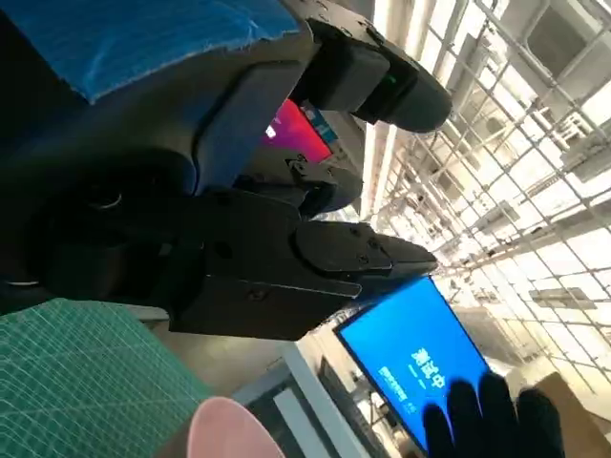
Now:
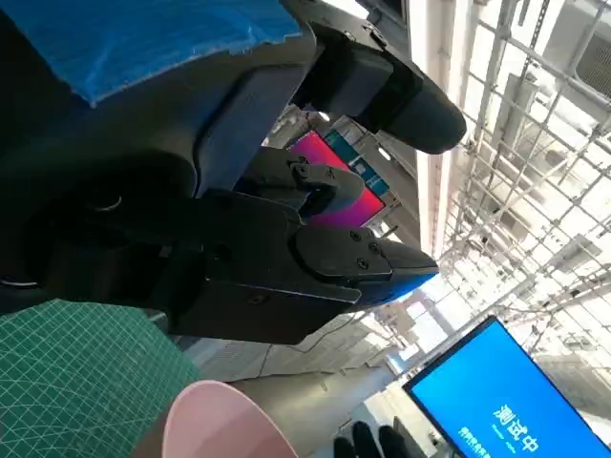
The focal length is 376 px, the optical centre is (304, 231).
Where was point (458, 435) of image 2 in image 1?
[378, 374]
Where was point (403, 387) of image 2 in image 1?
[333, 331]
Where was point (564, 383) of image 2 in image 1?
[471, 330]
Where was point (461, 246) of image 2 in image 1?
[399, 203]
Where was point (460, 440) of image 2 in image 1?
[379, 378]
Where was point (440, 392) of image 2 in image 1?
[366, 336]
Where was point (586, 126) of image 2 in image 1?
[526, 99]
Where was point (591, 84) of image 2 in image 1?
[537, 56]
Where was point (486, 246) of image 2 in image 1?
[421, 205]
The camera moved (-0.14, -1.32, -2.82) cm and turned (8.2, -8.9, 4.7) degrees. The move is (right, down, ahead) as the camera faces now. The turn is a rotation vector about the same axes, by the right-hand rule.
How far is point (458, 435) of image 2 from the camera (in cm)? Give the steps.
Same point in image 1: (378, 374)
Lens distortion: small
Without the rotation = (378, 374) rotated by (-8.2, 8.9, -4.7) degrees = (464, 439)
Disparity in x = 464 - 458 = 6 px, too small to triangulate
Estimated depth: about 98.3 cm
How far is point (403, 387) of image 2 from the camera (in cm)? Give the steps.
Same point in image 1: (333, 331)
Lens distortion: small
Without the rotation = (333, 331) rotated by (-8.2, 8.9, -4.7) degrees = (407, 390)
Disparity in x = 407 - 403 = 4 px, too small to triangulate
Estimated depth: about 100.6 cm
